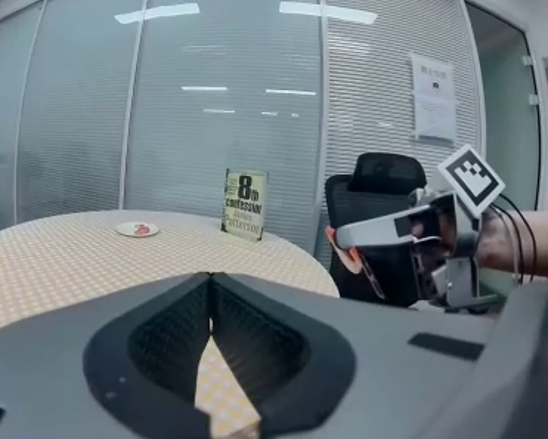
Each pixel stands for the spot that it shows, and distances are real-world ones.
The spot at (14, 145) and the spot at (79, 204) are 87.2 cm apart.
The spot at (399, 164) sits 96.3 cm from the camera.
The spot at (245, 42) sits 96.8 cm from the camera.
